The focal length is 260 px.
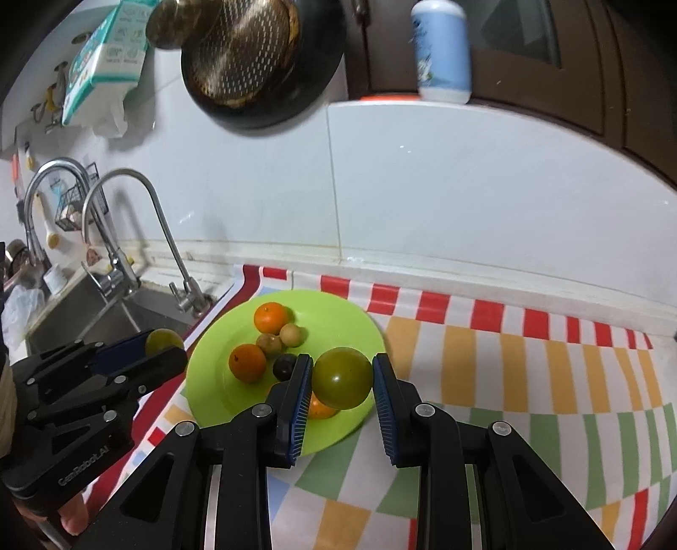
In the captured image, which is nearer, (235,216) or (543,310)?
(543,310)

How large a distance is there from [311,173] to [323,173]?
0.02 m

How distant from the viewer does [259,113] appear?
22.8 cm

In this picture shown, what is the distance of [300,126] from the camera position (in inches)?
9.93

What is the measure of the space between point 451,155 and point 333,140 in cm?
12.8

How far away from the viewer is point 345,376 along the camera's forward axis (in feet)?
0.35

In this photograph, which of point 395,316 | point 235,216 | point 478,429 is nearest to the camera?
point 478,429

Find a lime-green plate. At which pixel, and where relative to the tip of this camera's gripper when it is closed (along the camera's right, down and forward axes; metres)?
(338, 313), offset (-0.005, -0.010, 0.179)

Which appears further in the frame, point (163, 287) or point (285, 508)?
point (163, 287)

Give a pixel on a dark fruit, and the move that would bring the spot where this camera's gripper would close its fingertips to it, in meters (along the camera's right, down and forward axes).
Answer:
(284, 366), offset (-0.057, 0.036, 0.109)

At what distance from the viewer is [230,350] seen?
284mm

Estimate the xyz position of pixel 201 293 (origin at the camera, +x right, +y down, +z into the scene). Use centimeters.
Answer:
(-22.3, 0.4, 37.0)

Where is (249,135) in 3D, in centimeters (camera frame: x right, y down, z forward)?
(-11.7, -19.7, 27.3)

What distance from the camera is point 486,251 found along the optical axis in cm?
27.8

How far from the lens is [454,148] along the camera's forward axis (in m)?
0.22

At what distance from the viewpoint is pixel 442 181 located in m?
0.25

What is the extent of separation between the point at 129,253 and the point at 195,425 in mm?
714

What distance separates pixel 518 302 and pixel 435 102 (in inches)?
10.12

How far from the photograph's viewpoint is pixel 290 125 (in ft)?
0.83
